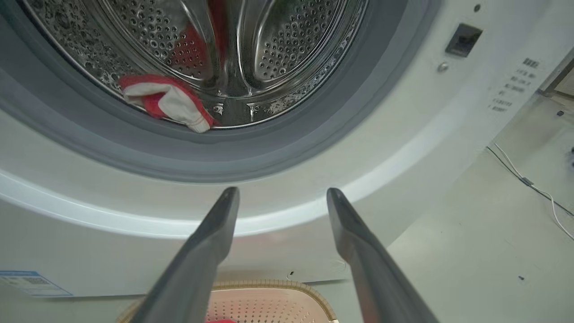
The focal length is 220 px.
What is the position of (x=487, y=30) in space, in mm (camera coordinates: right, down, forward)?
(143, -104, 145)

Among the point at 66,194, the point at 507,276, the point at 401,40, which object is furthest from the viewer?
the point at 507,276

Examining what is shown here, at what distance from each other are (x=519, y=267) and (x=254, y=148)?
2.796 ft

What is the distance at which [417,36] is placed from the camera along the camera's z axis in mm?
142

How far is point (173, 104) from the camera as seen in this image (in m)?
0.212

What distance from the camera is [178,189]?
21.3 centimetres

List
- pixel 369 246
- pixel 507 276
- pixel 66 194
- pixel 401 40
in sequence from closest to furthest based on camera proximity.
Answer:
1. pixel 369 246
2. pixel 401 40
3. pixel 66 194
4. pixel 507 276

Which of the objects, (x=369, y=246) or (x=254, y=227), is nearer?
(x=369, y=246)

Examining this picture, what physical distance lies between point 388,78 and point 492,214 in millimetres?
899

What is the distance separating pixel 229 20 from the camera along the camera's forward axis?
40.2cm

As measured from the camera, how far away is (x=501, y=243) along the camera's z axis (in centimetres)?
64.6

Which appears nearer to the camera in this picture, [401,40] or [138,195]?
[401,40]

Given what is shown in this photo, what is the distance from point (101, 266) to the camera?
0.259 m

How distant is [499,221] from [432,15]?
2.964 ft

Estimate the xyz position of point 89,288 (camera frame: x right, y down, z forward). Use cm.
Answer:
(-28.7, 16.4, 30.0)

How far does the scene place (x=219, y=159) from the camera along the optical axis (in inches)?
7.85

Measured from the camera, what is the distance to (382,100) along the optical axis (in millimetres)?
177

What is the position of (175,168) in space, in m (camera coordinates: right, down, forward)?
(-0.101, -0.006, 0.194)

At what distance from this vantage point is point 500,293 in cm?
51.9

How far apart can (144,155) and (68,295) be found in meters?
0.313

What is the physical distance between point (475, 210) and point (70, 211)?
102.2cm

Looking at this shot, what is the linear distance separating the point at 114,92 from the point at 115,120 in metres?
0.039

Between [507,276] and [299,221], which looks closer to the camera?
[299,221]
